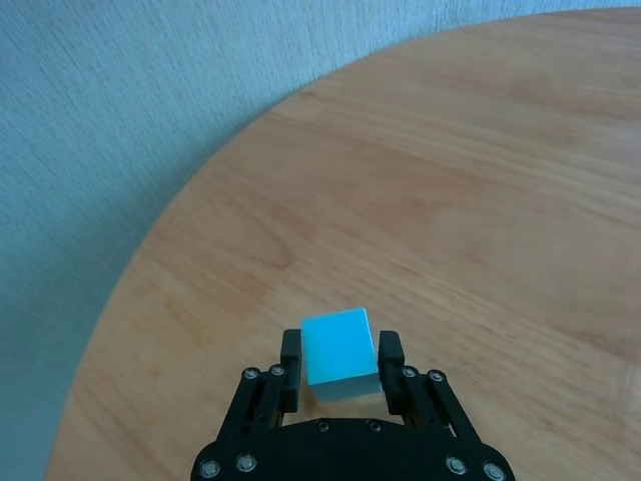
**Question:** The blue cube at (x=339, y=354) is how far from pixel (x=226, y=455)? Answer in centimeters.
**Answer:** About 6.5 centimeters.

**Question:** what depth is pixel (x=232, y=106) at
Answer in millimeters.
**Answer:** Estimated at 318 millimeters.

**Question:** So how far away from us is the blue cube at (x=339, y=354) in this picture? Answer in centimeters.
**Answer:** The depth is 16.0 centimeters.

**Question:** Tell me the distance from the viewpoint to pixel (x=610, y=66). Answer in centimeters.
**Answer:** It's roughly 27.9 centimeters from the lens.

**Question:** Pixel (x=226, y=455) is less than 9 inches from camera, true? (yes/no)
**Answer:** Yes.

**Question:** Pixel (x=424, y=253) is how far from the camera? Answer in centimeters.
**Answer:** That's 22.1 centimeters.

